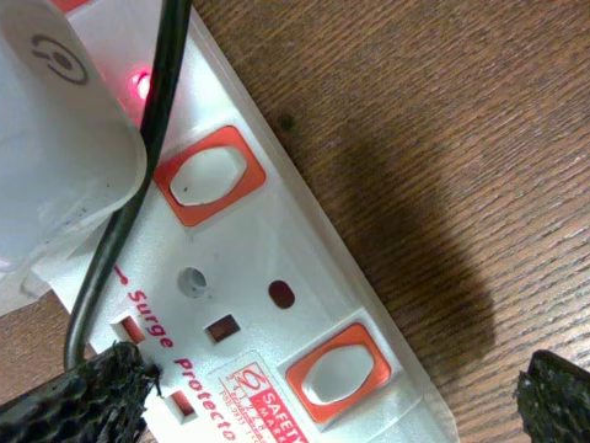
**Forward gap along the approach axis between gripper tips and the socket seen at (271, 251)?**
About 0.7 centimetres

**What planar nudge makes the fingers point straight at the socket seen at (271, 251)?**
1.5 centimetres left and 2.7 centimetres up

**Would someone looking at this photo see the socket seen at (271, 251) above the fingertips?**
Yes

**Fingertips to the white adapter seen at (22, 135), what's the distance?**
About 7.6 centimetres

